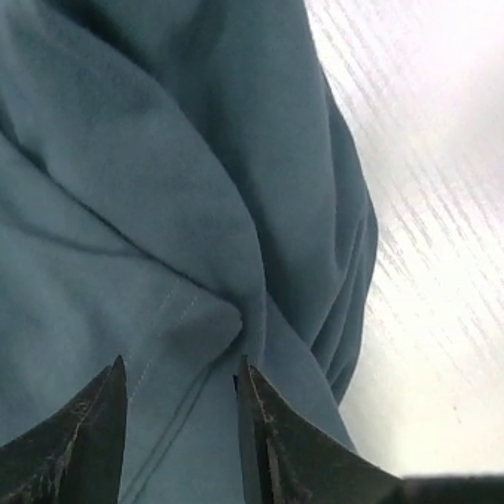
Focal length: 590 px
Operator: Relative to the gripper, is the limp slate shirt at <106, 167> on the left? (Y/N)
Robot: Y.
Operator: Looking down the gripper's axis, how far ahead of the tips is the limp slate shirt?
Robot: 3.8 centimetres.
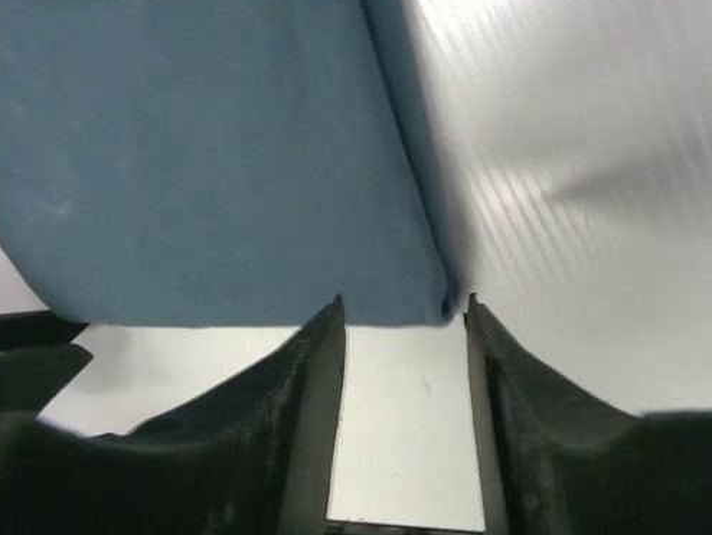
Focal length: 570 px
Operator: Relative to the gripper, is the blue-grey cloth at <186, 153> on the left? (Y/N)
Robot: Y.
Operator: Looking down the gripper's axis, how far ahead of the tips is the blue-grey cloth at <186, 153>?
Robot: 8.3 centimetres.
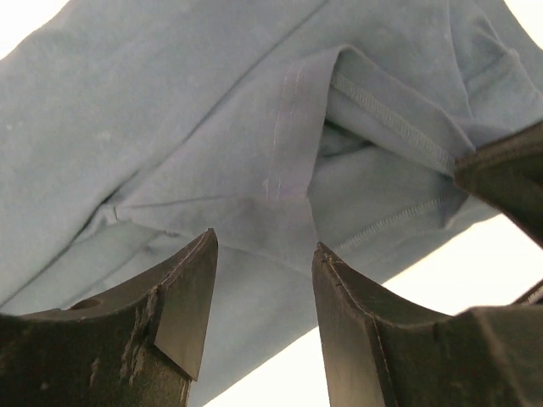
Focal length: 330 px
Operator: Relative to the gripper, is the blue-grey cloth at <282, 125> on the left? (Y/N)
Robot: N.
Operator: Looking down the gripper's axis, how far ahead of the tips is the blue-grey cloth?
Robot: 7.1 centimetres.
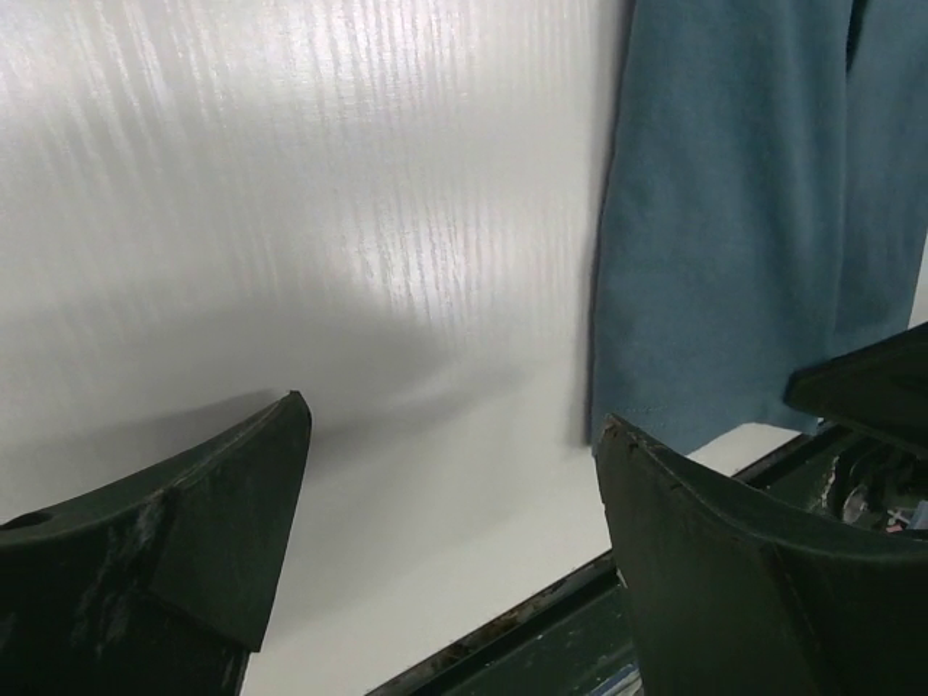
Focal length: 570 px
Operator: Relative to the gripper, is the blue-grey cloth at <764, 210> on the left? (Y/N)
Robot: N.
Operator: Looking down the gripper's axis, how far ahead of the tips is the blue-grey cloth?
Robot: 9.5 centimetres.
